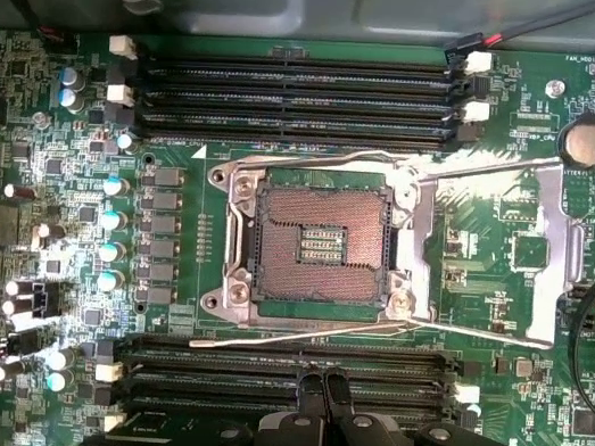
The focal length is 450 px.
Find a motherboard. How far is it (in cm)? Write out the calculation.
Location: (214, 191)
Endpoints: (1, 272), (585, 289)
Apparent span = √((585 − 1)² + (289 − 272)²) = 584 px
Physical span ≈ 25.3 cm
Depth = focal length × physical span ÷ apparent span = 450 × 25.3 ÷ 584 = 19.5 cm
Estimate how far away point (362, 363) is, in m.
0.195
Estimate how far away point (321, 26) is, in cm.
18.9
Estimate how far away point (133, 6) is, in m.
0.180
